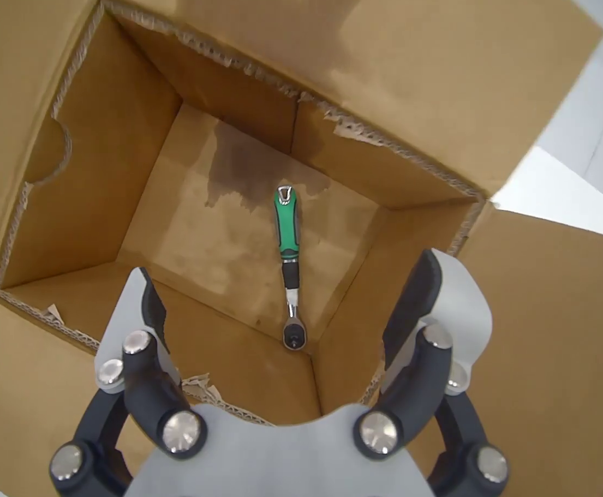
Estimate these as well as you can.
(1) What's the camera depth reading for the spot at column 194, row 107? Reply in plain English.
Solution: Somewhere near 307 mm.
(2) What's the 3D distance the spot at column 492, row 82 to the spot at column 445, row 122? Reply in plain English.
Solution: About 37 mm, straight-line.
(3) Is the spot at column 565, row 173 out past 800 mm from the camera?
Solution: No
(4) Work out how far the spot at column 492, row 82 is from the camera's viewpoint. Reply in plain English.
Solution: The spot at column 492, row 82 sits about 157 mm away.
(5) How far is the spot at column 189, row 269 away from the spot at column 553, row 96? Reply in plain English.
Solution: Approximately 379 mm.
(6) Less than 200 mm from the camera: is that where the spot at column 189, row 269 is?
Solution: No
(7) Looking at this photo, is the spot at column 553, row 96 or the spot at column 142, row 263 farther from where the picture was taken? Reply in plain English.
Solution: the spot at column 142, row 263
